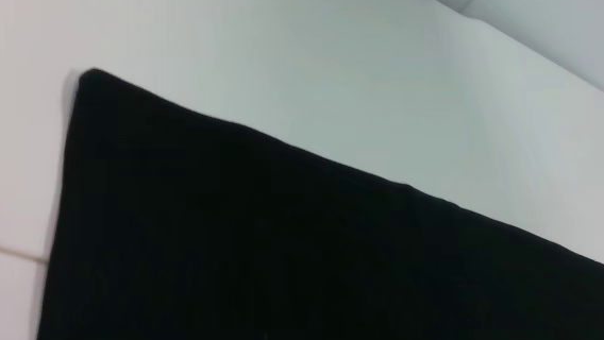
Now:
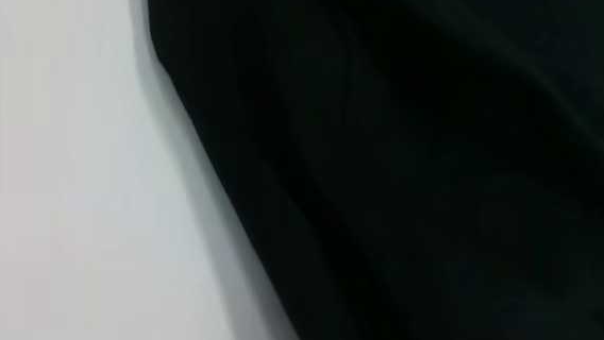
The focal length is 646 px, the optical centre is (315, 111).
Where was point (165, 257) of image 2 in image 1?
out of view
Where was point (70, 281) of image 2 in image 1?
out of view
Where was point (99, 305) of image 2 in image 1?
out of view
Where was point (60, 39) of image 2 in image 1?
out of view
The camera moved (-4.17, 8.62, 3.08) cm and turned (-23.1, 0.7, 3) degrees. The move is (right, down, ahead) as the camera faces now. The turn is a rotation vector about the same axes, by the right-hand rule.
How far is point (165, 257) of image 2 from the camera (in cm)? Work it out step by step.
In image 1: out of view, so can't triangulate
Estimated depth ≈ 18.9 cm
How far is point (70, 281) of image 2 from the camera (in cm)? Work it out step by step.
In image 1: out of view, so can't triangulate
Estimated depth ≈ 17.1 cm
